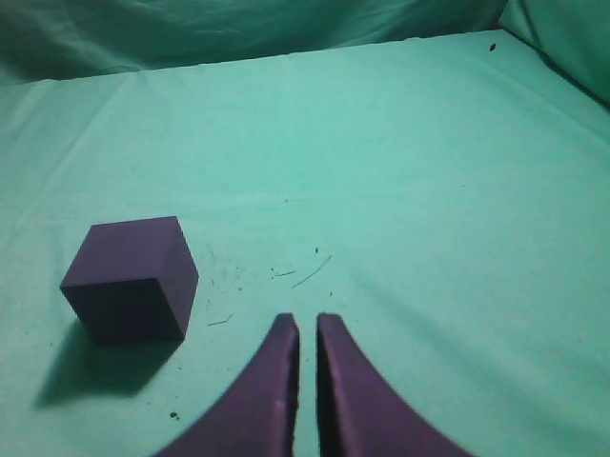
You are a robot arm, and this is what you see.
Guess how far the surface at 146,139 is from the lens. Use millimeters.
507 mm
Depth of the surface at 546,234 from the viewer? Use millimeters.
317 mm
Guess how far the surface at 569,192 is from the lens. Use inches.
13.7 in
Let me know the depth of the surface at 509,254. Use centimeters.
30.7 cm
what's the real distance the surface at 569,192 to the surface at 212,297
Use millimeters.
269 mm
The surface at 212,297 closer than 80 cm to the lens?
yes
